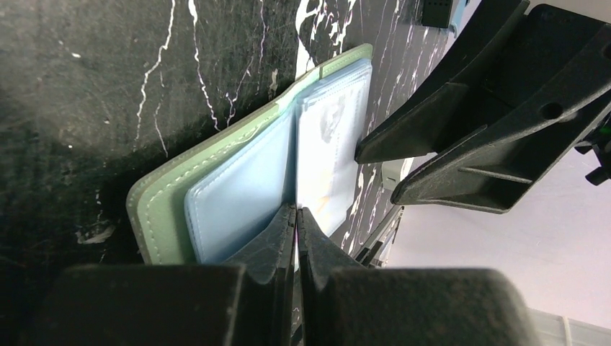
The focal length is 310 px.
| the light-blue leaf seen at (238, 195) side-to-side offset (centimetres; positive means right) | -1.7 |
| the pale card seen at (332, 144) distance along gripper axis (centimetres) | 2.7 |
| lateral gap to the pale card seen at (332, 144) (centimetres; use signs: + is right) | 1.8 |
